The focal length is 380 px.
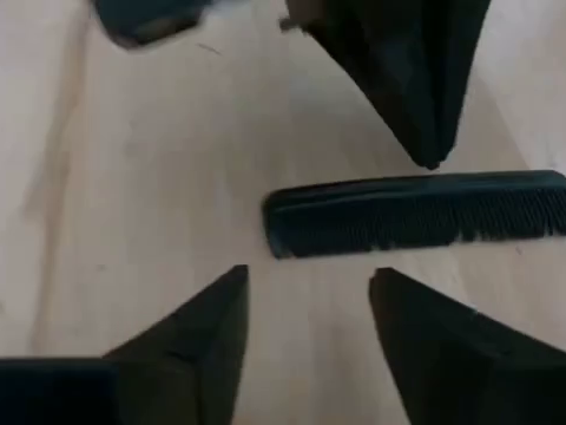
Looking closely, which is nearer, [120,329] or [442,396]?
[442,396]

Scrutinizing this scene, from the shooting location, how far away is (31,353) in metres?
0.11

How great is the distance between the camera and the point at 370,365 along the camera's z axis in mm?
119

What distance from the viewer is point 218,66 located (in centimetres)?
17.9

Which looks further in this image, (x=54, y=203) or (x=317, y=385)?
(x=54, y=203)

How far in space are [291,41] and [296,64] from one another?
16mm

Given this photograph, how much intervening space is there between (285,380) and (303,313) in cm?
2.1

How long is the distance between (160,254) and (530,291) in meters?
0.13

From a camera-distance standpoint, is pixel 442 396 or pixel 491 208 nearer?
pixel 442 396

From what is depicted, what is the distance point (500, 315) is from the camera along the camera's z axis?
0.429ft

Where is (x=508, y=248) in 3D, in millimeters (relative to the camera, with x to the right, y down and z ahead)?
(84, 13, 144)

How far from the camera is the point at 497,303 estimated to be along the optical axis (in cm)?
13.3

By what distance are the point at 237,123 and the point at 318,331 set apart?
0.299ft

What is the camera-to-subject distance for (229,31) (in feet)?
0.63

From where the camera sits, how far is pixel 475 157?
0.16 meters

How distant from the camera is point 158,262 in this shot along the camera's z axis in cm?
12.9

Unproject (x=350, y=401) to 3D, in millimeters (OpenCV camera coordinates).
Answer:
(20, 56, 113)

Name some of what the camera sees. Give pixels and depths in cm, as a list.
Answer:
- black comb (425, 213): 14.7 cm
